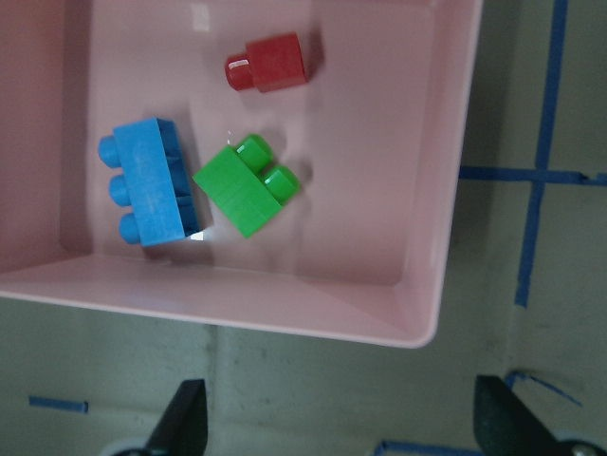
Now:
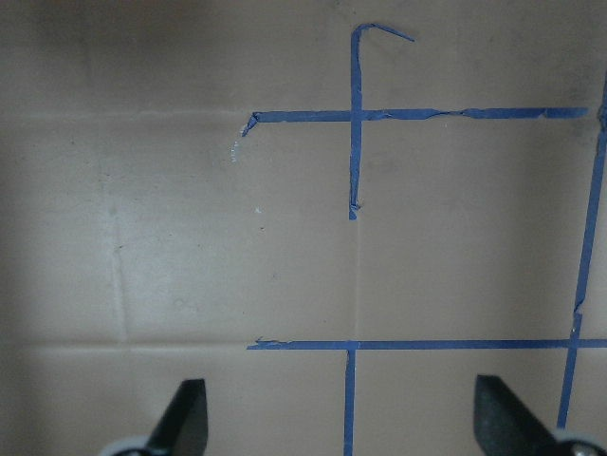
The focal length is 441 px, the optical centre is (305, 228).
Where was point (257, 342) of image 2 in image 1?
out of view
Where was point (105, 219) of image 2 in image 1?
out of view
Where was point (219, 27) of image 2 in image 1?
[357, 352]
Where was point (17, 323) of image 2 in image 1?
out of view
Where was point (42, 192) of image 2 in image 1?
out of view
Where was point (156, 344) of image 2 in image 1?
out of view
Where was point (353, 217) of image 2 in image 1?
out of view
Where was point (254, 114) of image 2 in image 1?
[385, 442]
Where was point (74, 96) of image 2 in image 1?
hidden
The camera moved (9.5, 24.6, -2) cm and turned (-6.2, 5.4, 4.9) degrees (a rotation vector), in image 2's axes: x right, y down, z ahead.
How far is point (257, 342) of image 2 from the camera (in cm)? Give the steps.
In image 1: out of view, so can't triangulate
Estimated depth ≈ 48.0 cm
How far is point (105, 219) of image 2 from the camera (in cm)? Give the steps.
In image 1: out of view, so can't triangulate
Estimated depth ≈ 44.9 cm
